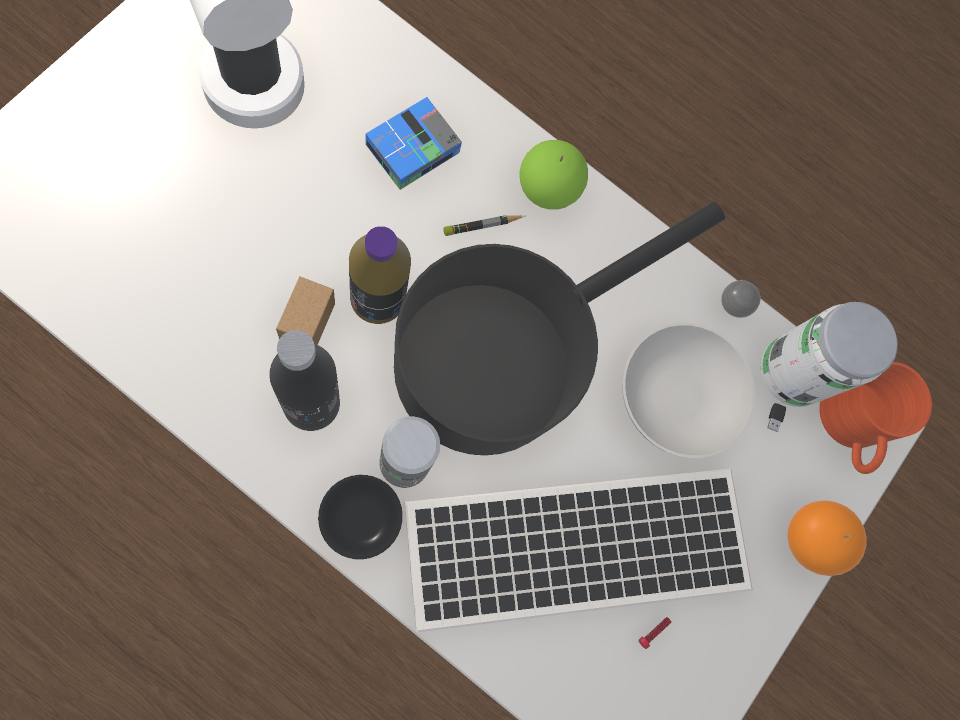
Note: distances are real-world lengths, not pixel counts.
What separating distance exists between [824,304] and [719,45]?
69.7 centimetres

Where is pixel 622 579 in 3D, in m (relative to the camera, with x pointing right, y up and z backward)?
(0.148, -0.229, -0.916)

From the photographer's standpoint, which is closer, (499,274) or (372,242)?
(372,242)

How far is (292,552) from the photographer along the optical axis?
176.1cm

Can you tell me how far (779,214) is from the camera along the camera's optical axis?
209.1cm

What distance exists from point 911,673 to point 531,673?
134.4cm

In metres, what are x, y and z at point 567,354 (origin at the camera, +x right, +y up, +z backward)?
(0.096, 0.006, -0.968)

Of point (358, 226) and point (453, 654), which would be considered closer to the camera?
point (453, 654)

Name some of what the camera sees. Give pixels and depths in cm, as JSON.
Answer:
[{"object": "pot", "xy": [508, 339], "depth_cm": 97.4}, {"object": "bolt", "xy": [654, 633], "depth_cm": 91.2}]

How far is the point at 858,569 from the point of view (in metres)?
1.91

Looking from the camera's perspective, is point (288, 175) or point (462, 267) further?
point (288, 175)

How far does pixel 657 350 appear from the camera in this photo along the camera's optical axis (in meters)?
0.98

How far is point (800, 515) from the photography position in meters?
0.93

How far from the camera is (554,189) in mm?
963

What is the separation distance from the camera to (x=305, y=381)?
0.76 m

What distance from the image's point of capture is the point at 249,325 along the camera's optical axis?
3.096 feet

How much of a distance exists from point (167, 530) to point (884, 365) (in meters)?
1.38
